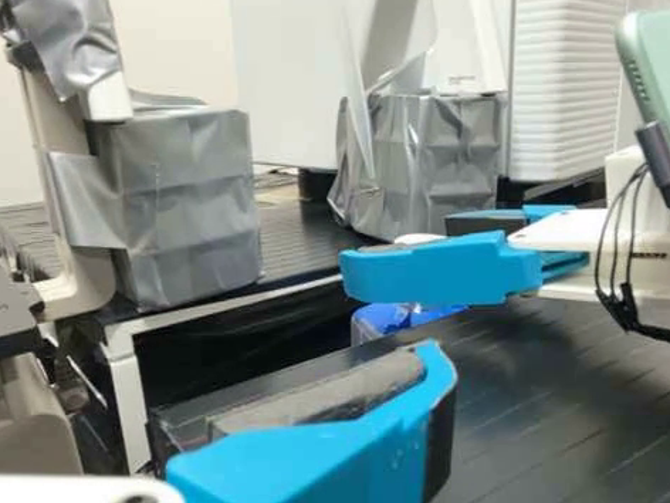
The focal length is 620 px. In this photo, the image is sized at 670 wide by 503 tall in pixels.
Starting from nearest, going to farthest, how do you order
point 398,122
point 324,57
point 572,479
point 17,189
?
point 572,479 → point 398,122 → point 324,57 → point 17,189

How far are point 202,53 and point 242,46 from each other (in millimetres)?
401

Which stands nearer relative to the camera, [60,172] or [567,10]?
[60,172]

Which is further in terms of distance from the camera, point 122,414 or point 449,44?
point 449,44

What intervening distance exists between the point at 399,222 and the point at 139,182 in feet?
0.66

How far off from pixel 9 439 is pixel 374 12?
0.45m

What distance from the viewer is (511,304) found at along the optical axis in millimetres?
363

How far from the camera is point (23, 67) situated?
343 millimetres

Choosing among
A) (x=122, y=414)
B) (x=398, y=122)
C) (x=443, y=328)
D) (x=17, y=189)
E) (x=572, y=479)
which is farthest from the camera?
(x=17, y=189)

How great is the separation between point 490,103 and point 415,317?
0.20 meters

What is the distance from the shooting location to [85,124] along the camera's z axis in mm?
357

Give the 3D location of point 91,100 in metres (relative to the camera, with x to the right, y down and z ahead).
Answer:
(-0.123, -0.077, 0.327)

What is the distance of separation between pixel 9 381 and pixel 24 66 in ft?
0.55

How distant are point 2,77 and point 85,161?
68.9 centimetres

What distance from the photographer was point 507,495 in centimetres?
19.8

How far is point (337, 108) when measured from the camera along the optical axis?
1.951 feet

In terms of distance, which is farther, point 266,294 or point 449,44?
point 449,44

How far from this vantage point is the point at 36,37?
324 millimetres

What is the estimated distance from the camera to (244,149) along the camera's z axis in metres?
0.40

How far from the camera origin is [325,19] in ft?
1.92

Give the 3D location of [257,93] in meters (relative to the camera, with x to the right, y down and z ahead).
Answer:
(-0.083, -0.171, 0.684)

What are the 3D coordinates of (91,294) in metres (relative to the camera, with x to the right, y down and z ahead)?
(-0.143, 0.026, 0.372)

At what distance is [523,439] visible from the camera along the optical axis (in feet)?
0.75
